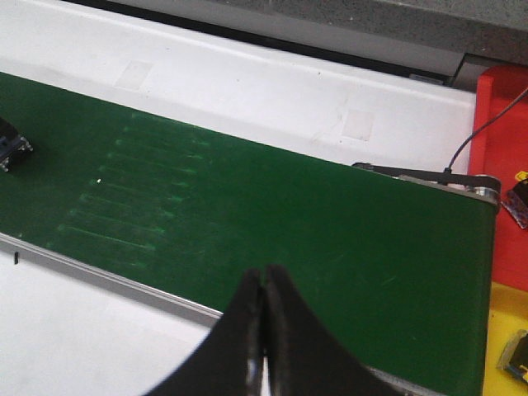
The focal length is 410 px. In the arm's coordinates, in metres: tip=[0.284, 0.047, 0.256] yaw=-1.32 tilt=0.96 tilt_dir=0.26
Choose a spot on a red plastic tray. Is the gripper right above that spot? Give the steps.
Red plastic tray: at (499, 150)
Going straight down, the gripper lands at: (275, 391)
Error right in the image ≈ 0.237 m
Error up in the image ≈ 0.228 m
Image right, in the arm's axes = (cos(yaw), sin(yaw)) = (cos(-1.32), sin(-1.32)) = (0.248, -0.969)
Image up, in the arm's axes = (-sin(yaw), cos(yaw)) = (0.969, 0.248)
Move = error right · image right + error up · image up = 0.237 · (0.248, -0.969) + 0.228 · (0.969, 0.248) = (0.280, -0.173) m
Target = tip + move = (0.284, 0.047) + (0.280, -0.173) = (0.564, -0.126) m
Distance to move = √(0.280² + (-0.173)²) = 0.329 m
Lined up (within 0.02 m)? 0.329 ≥ 0.02, so no
